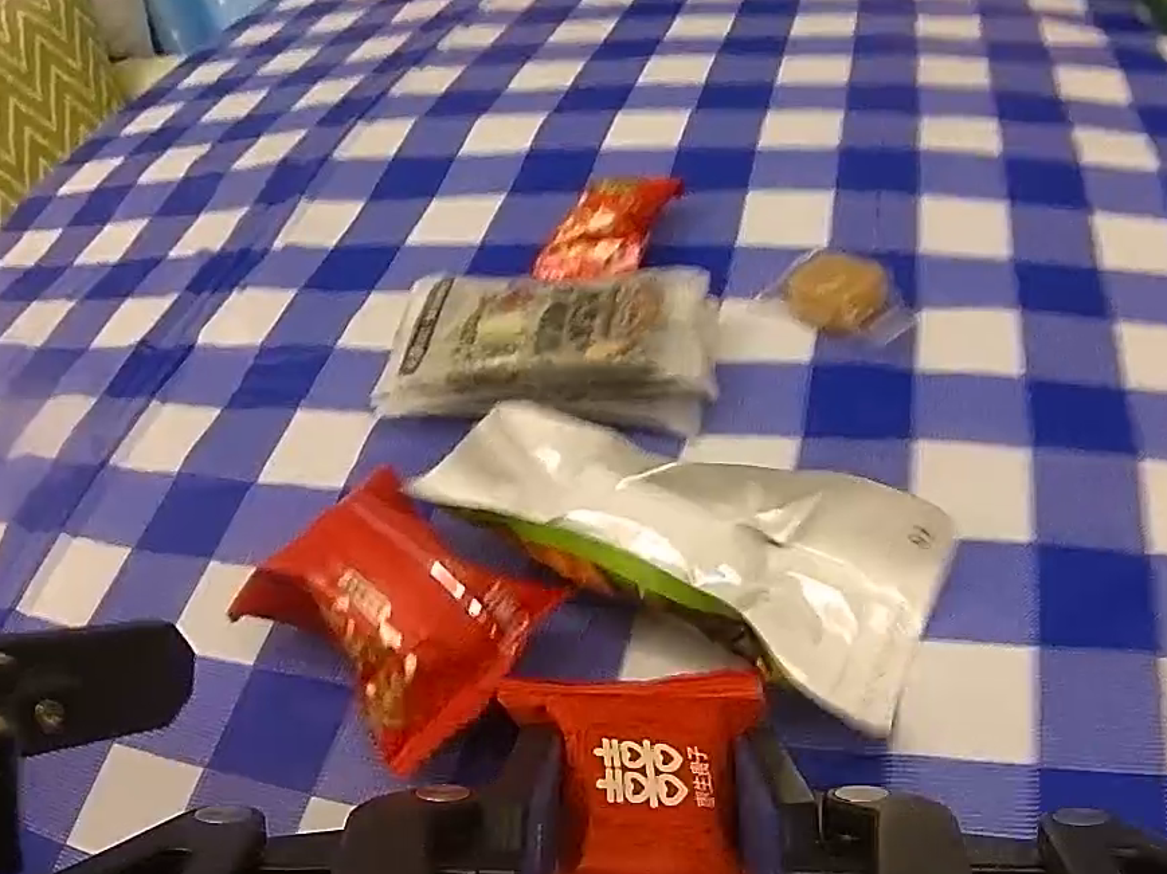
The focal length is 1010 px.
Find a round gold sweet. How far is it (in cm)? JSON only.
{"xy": [839, 293], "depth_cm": 26.1}
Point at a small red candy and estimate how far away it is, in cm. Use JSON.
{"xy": [600, 238], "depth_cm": 29.2}
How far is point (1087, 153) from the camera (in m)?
0.31
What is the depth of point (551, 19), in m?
0.45
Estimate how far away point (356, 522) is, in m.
0.20
